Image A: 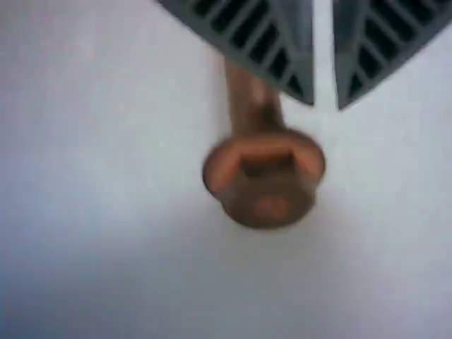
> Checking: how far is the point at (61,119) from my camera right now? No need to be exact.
About 17 centimeters
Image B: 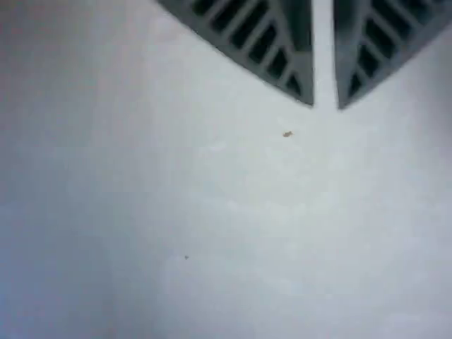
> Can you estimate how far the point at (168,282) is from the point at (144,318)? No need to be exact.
About 2 centimeters
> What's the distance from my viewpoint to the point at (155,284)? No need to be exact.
About 17 centimeters
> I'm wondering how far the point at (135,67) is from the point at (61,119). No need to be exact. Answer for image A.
About 5 centimeters
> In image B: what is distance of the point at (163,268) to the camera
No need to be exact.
About 17 centimeters
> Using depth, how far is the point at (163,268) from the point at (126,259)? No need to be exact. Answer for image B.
About 2 centimeters
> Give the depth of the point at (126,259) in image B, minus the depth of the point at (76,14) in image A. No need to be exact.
2 centimeters
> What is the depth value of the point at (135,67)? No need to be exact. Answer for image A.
About 15 centimeters
